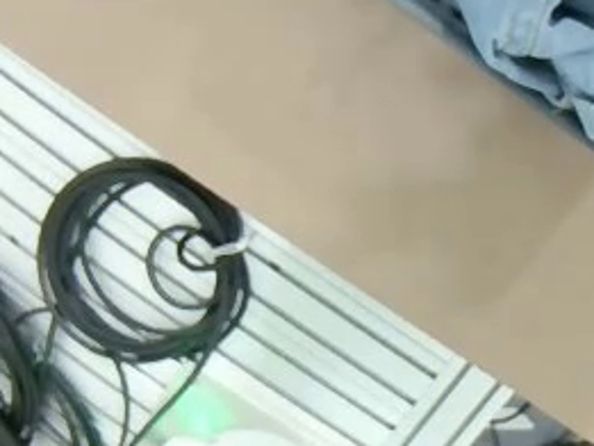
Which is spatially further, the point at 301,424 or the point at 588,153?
the point at 301,424

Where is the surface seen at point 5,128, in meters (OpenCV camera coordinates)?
(-0.252, -0.082, 0.682)

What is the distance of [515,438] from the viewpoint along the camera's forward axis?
1.442 m

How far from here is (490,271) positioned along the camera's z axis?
481 millimetres

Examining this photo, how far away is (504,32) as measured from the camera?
297 mm

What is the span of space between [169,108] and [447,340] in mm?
220

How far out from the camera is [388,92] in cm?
47.0

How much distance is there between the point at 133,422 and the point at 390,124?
1.306 feet

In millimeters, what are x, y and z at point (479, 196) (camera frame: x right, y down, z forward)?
(105, -16, 473)

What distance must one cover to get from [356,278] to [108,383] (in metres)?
0.320

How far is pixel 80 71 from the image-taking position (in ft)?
1.660

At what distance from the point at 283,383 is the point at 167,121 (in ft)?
0.891

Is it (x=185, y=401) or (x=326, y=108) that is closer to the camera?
(x=326, y=108)

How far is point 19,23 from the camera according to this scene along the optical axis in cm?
50.8

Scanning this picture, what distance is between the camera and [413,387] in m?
0.659

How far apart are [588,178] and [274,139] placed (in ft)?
0.605

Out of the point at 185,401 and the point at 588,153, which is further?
the point at 185,401

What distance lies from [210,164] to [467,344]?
191mm

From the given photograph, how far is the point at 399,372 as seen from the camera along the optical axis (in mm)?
657

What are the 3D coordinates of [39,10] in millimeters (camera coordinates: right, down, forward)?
(-167, -135, 503)

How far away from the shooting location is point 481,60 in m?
0.332
